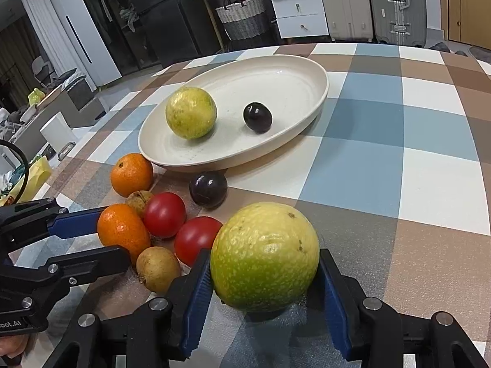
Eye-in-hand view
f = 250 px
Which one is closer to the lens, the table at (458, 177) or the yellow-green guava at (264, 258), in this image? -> the yellow-green guava
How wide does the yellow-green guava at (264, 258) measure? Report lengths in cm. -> approximately 4.6 cm
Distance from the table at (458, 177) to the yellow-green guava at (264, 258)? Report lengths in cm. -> approximately 14.7 cm
